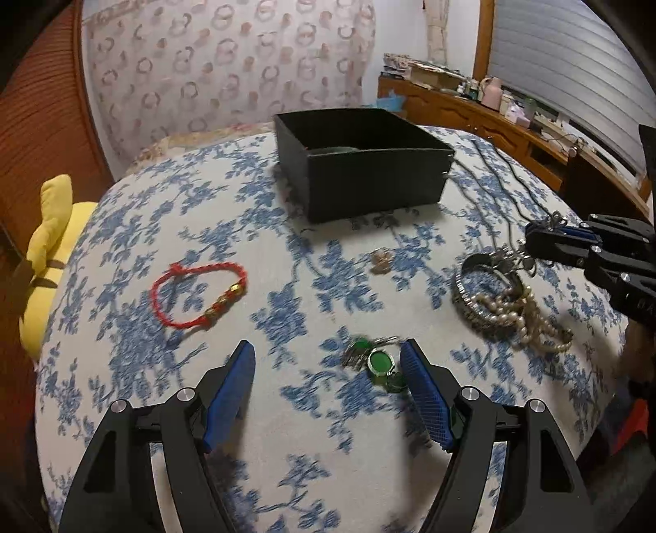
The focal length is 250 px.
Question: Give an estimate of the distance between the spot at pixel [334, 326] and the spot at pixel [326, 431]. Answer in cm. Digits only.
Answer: 5.7

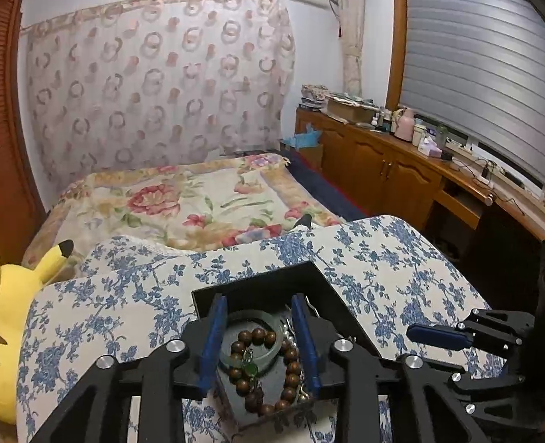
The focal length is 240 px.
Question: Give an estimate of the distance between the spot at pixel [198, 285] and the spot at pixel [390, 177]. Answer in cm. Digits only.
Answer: 144.6

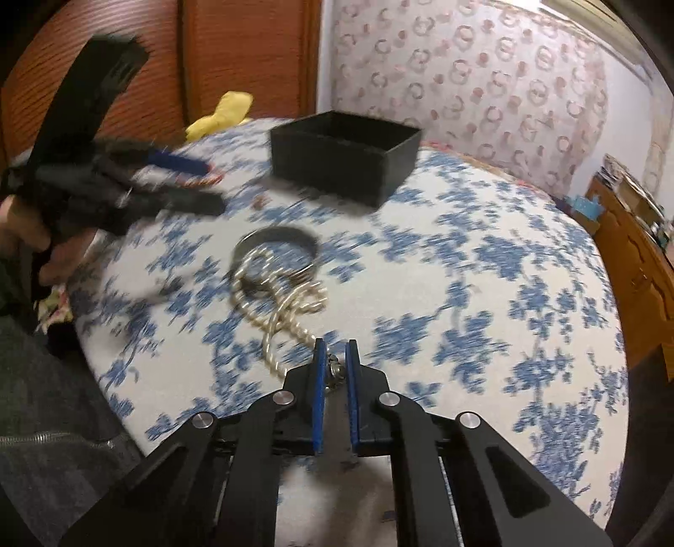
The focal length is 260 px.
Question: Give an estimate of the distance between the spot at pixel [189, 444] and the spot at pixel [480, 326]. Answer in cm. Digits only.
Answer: 16.6

